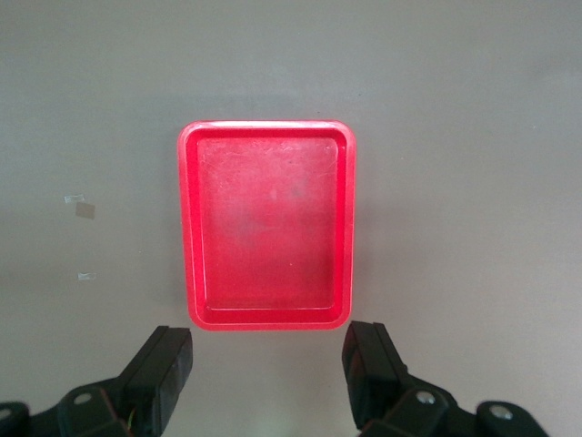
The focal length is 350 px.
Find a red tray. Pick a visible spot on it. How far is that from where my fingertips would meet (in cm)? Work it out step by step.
Where the fingertips would meet: at (270, 348), depth ~ 16.4 cm
Red tray: at (267, 186), depth ~ 55.8 cm
Forward = object depth - fingertip depth = 55.8 - 16.4 = 39.4 cm
Right of the fingertips ~ -3.0 cm
Down from the fingertips ~ -11.3 cm
Distance = sqrt(forward**2 + right**2 + down**2) = sqrt(39.4**2 + (-3.0)**2 + (-11.3)**2) = 41.1 cm
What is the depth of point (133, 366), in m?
0.12
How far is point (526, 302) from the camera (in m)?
0.60
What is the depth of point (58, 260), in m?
0.58
